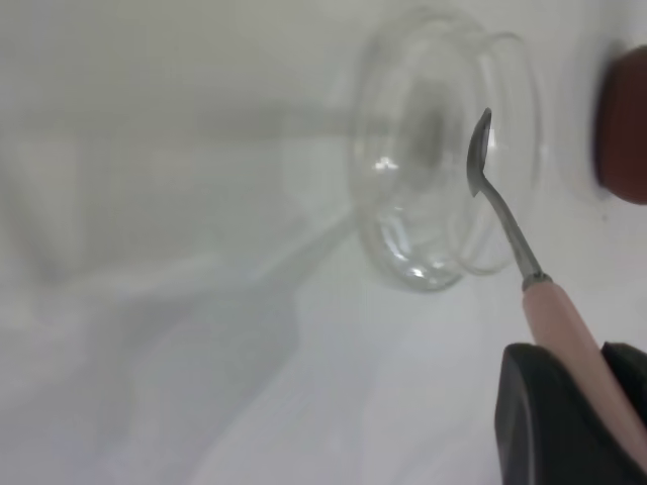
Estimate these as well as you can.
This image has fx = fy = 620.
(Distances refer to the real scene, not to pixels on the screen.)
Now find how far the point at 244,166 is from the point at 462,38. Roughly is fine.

About 110 mm.

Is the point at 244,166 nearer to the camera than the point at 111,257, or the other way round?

The point at 111,257.

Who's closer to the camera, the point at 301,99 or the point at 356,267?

The point at 301,99.

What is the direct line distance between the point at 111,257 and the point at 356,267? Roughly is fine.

About 82 mm.

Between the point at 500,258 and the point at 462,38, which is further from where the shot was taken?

The point at 500,258.

